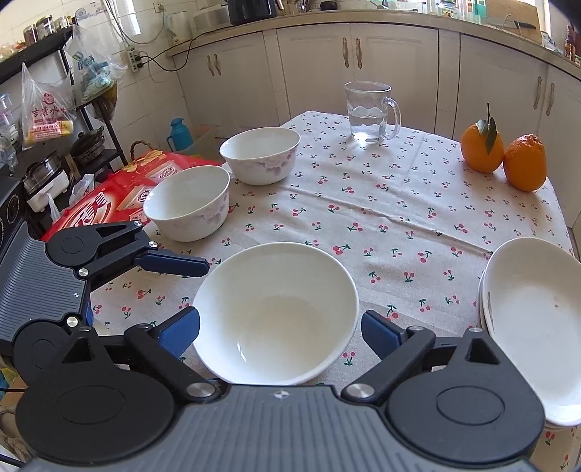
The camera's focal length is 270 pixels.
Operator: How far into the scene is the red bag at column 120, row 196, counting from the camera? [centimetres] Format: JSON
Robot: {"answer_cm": 48.6}
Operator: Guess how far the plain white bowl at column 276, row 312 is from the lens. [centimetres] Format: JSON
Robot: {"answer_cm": 18.6}
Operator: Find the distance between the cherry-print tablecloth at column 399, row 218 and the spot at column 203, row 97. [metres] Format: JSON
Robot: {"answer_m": 1.697}
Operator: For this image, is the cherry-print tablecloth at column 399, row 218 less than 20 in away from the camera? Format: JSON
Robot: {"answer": true}
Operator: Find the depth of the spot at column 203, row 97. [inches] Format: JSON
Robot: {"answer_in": 60.0}
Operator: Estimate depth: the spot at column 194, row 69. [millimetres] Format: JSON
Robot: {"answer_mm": 1371}
